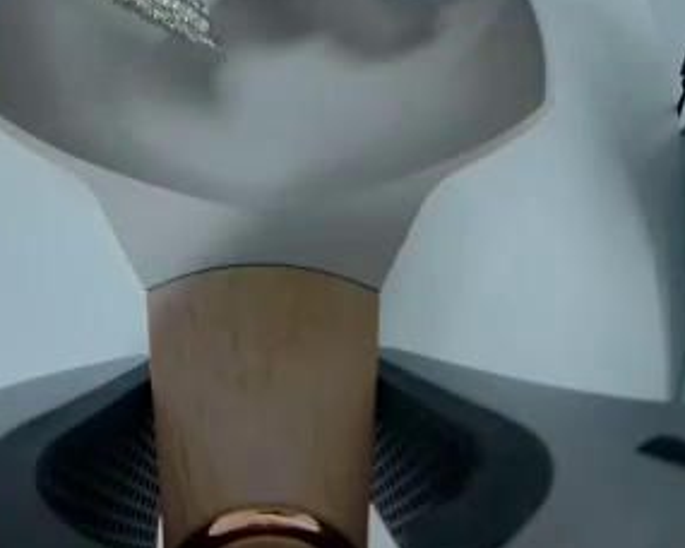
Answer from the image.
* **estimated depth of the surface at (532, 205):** 24.5 cm
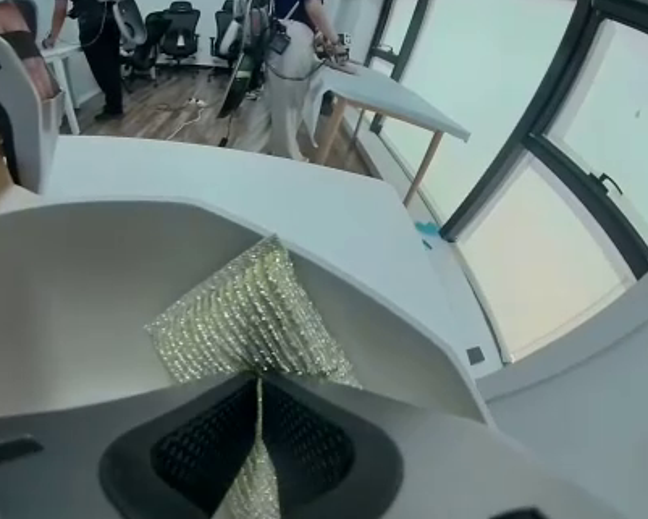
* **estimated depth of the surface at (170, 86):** 231.9 cm
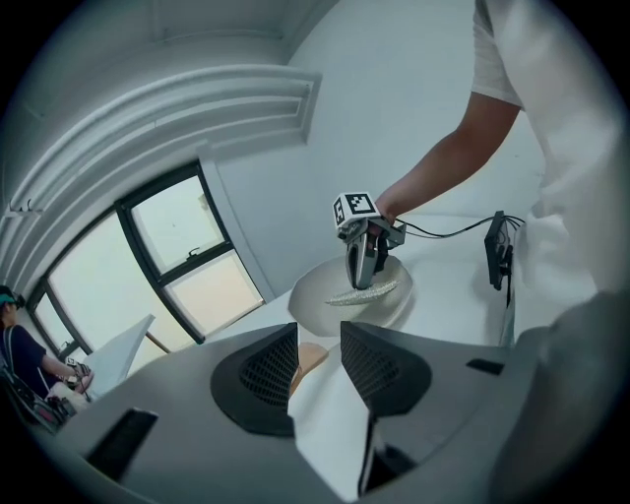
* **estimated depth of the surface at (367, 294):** 24.1 cm
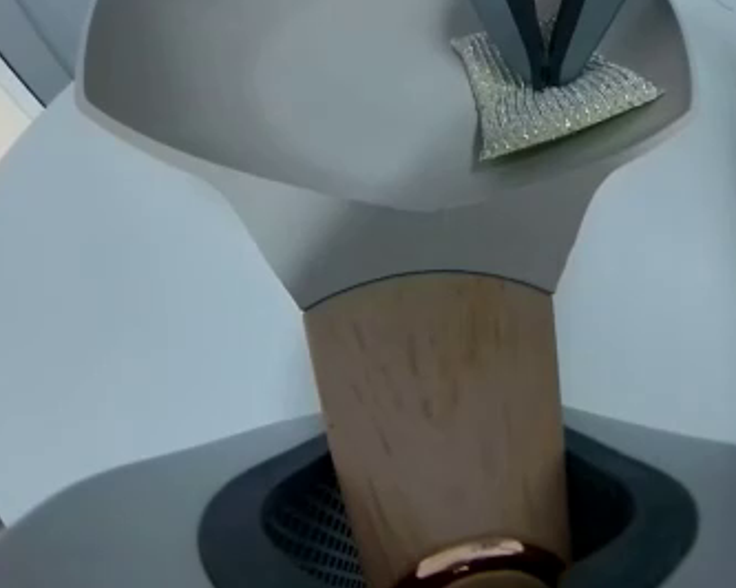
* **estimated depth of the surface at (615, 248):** 16.5 cm
